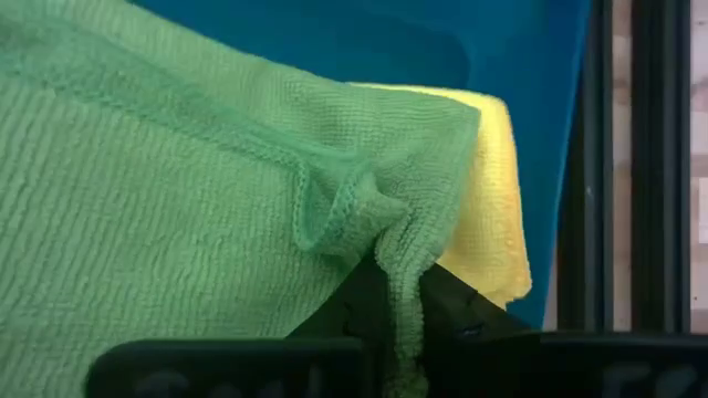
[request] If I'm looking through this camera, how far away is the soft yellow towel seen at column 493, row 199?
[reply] Around 0.116 m.
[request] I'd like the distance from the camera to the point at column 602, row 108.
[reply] Around 0.218 m.
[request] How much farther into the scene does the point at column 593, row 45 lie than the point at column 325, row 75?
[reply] Around 0.038 m.
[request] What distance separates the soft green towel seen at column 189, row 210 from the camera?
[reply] Around 0.117 m.
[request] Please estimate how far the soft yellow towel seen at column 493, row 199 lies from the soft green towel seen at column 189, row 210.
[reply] Around 0.099 m.
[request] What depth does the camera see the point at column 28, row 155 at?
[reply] Around 0.103 m.
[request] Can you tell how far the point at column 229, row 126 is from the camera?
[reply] Around 0.121 m.
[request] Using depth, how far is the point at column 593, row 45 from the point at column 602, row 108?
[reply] Around 0.039 m.
